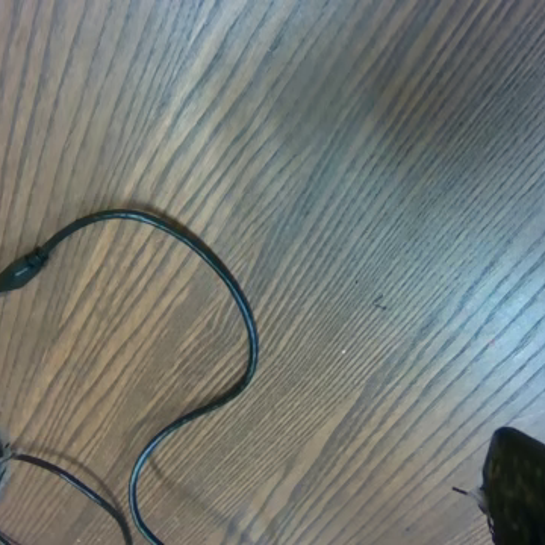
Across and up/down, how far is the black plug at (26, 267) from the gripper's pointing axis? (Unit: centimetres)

12.7 centimetres left, 4.2 centimetres down.

